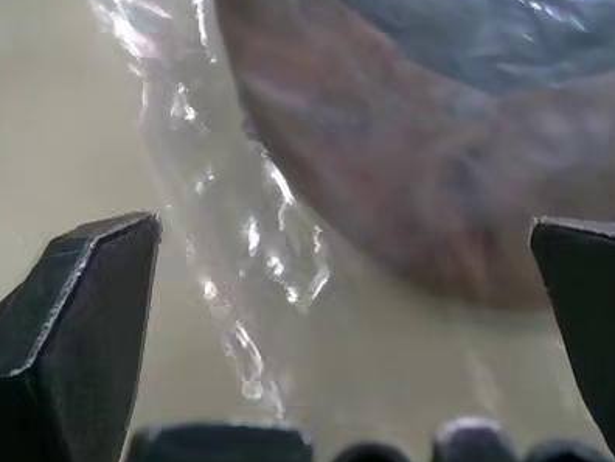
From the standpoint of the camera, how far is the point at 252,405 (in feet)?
0.527

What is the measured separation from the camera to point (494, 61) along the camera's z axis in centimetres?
21.4

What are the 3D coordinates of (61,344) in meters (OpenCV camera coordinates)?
(-0.025, 0.012, 0.063)

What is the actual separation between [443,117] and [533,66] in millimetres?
41

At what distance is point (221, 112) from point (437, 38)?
0.082 m

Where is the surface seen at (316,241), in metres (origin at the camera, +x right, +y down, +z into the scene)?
(0.003, 0.003, 0.194)

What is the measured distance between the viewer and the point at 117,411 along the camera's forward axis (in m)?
0.079

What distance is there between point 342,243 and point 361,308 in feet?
0.067

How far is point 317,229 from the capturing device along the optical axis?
0.637ft

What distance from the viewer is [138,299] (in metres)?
0.092

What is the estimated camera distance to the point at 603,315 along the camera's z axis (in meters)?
0.081

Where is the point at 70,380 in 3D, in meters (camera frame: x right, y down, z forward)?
(-0.025, 0.016, 0.065)

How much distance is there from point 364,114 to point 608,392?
135 millimetres

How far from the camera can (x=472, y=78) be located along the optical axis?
21.1 centimetres

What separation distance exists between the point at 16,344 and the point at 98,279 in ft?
0.050

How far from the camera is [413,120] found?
202mm

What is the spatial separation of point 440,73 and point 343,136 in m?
0.044

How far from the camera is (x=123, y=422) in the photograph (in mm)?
81
